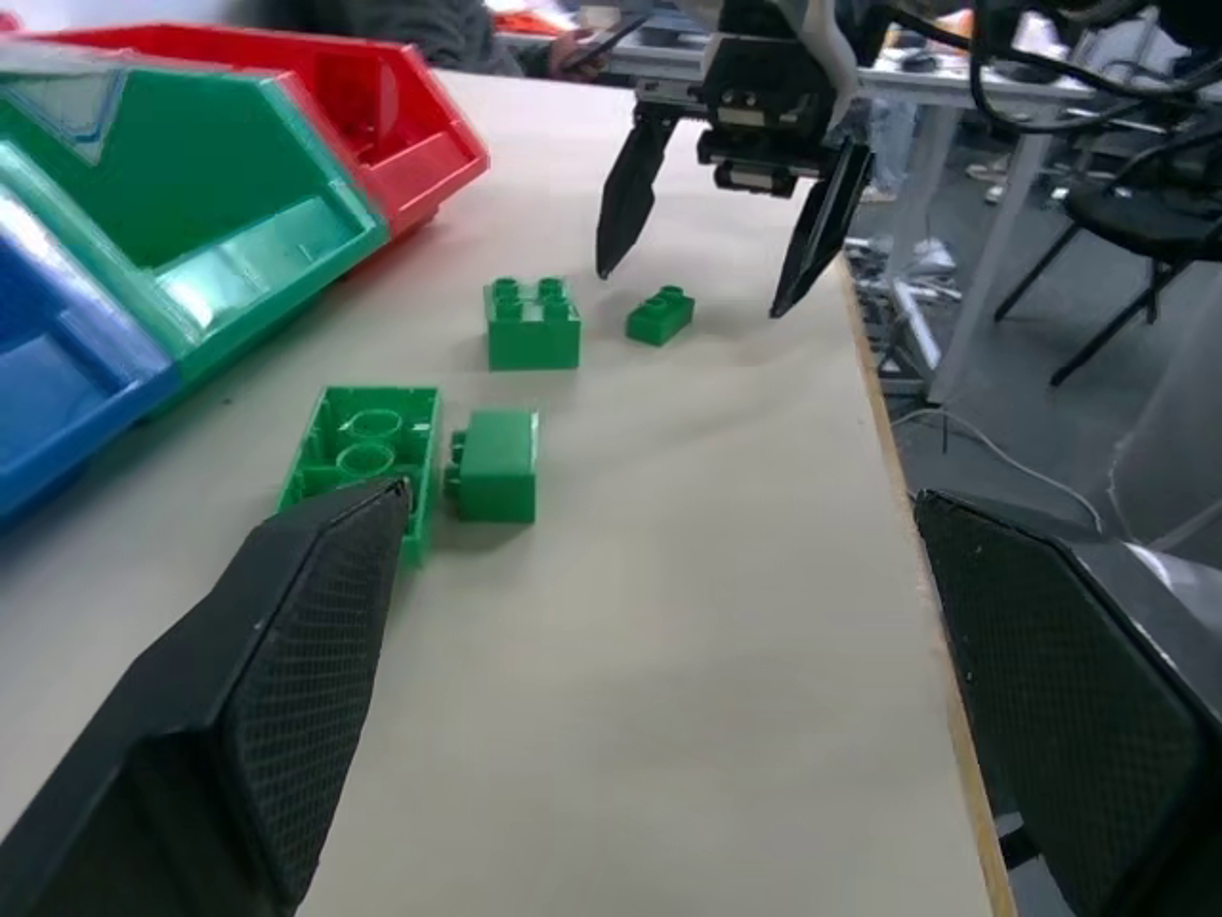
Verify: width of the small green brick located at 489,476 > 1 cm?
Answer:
Yes.
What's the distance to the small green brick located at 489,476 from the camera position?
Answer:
18.6 cm.
